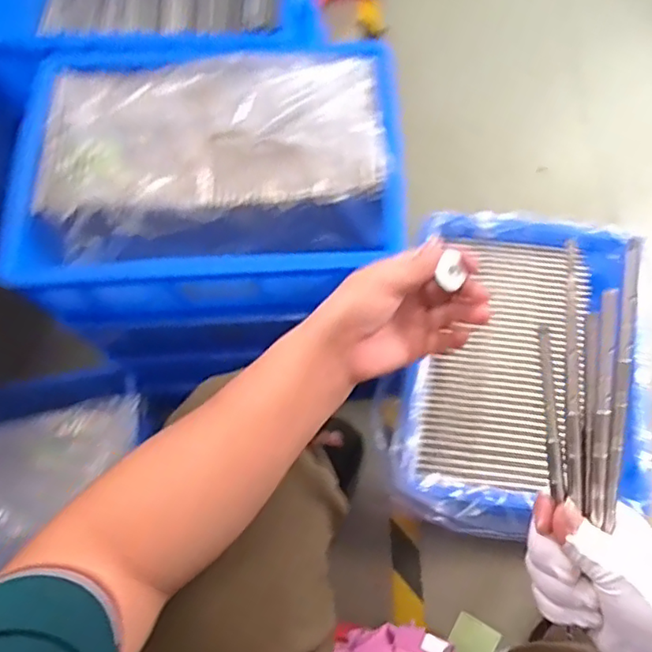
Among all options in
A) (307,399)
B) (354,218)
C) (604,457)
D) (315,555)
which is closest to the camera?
(604,457)

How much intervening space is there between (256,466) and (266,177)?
1.191 ft

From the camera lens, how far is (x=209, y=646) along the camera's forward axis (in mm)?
404

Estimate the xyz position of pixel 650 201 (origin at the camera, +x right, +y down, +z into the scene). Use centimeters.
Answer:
(66.5, -24.9, 111.9)

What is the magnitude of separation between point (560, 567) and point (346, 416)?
0.563 meters

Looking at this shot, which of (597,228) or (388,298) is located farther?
(597,228)

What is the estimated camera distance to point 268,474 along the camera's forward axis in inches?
15.88

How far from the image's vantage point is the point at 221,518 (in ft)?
1.271

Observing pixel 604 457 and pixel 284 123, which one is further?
pixel 284 123

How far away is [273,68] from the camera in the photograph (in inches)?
26.82

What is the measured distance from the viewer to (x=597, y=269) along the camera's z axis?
791mm

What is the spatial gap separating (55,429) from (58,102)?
0.413 metres

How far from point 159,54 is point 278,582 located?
2.119ft

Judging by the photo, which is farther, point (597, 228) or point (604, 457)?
point (597, 228)

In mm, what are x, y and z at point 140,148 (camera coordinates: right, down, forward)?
(-192, -185, 668)

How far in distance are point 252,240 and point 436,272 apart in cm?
29.7

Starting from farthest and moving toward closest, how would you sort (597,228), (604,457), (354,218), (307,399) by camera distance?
(597,228) → (354,218) → (307,399) → (604,457)

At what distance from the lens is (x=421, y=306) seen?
0.450 meters

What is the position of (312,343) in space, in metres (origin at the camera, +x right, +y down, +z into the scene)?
(-0.006, 0.015, 0.414)

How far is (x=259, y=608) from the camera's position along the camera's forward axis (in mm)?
437

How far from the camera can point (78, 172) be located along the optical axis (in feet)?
2.175

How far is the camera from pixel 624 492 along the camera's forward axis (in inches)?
25.63

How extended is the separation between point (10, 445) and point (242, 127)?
1.719 feet
